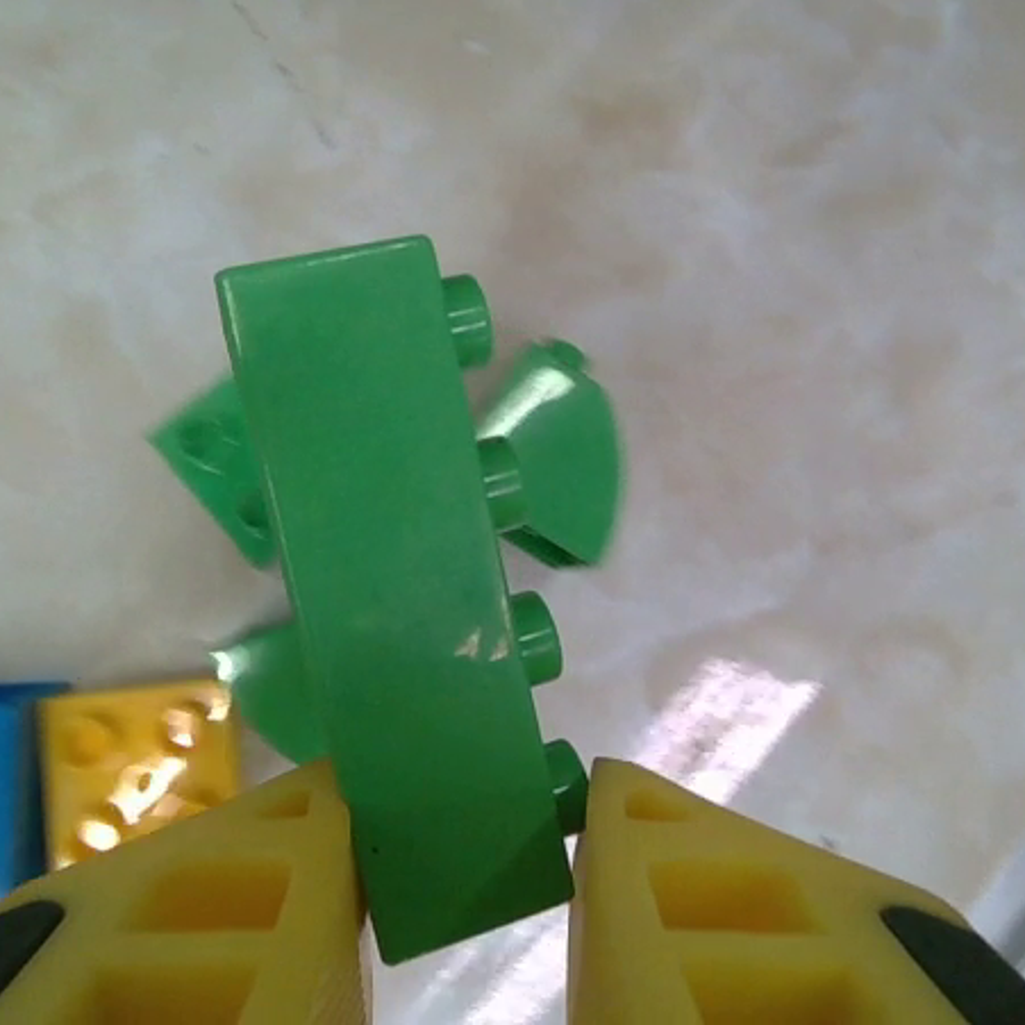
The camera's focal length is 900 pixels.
(1) In a depth visualization where nearer surfaces are drawn brighter, which would appear brighter, the yellow-orange lego near 142,757 or the long green lego near 353,342?
Solution: the long green lego
(2) If the arm drove the camera straight at either of the yellow-orange lego near 142,757 or the long green lego near 353,342 at the same speed, which would leave less time to stop before impact?
Solution: the long green lego
(3) If the long green lego near 353,342 is pushed straight away from the yellow-orange lego near 142,757, which way does the long green lego near 353,342 slide in the image, left or right?
Solution: right
(4) A hand sweeping in sideways from the right side of the frame would come level with which one first, the yellow-orange lego near 142,757 or the long green lego near 353,342?
Solution: the long green lego
